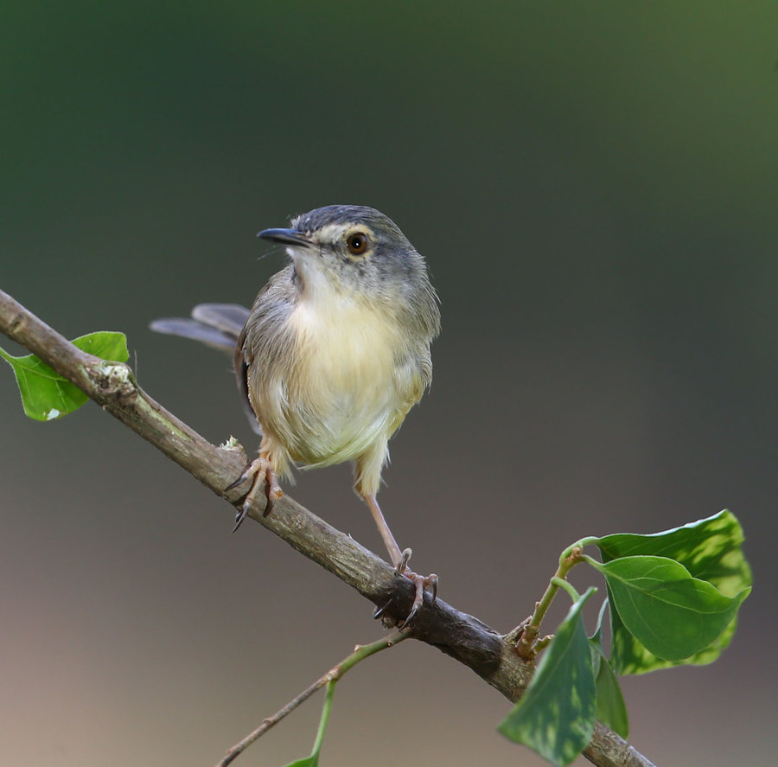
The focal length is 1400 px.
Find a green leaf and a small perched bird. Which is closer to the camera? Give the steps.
Green leaf: at (701, 563), depth ~ 27.6 cm
Small perched bird: at (331, 354), depth ~ 36.1 cm
Compare the depths: 27.6 < 36.1
Answer: green leaf
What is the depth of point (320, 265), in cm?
36.6
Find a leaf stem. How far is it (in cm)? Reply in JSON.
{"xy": [546, 600], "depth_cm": 26.9}
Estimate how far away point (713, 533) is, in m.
0.272
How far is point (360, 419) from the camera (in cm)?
37.0
